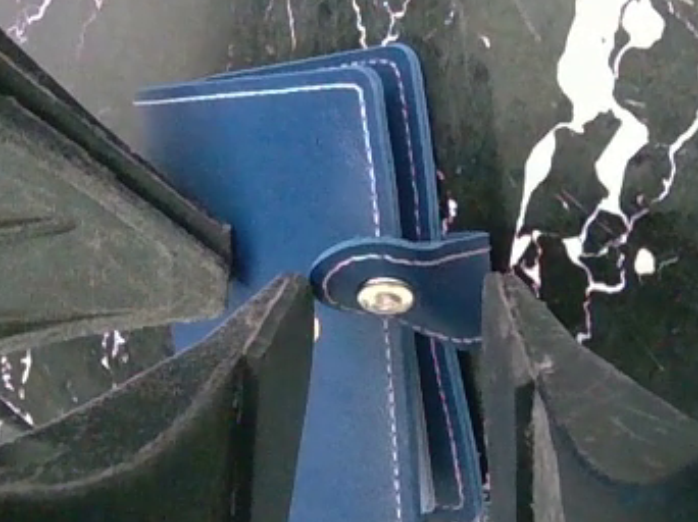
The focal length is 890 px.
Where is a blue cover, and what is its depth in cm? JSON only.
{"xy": [288, 143], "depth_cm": 17.7}
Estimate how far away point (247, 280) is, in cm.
19.0
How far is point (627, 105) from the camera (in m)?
0.159
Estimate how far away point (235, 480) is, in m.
0.096
